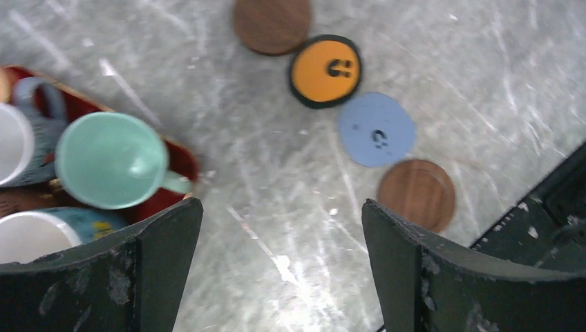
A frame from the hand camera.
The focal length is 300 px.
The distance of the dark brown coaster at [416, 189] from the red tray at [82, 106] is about 0.379 metres.
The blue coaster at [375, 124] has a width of 0.081 metres.
